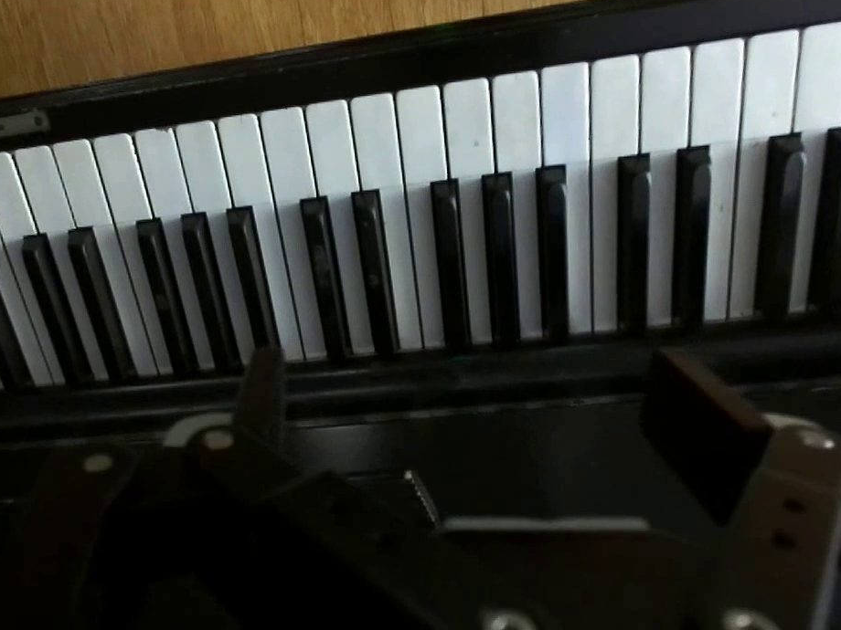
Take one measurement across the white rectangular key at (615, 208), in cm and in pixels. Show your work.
Actual span ≈ 14.4 cm
Endpoints: (615, 57), (615, 330)
Apparent span = 330 - 57 = 273 px
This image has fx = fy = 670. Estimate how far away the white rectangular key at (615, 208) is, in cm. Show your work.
Distance from the camera = focal length · actual span / apparent span = 670 · 14.4 / 273 = 35.3 cm
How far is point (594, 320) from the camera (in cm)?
37.4
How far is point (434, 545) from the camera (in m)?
0.084
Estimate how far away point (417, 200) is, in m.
0.358
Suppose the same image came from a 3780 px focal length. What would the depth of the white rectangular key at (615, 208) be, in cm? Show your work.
Distance from the camera = focal length · actual span / apparent span = 3780 · 14.4 / 273 = 199.4 cm
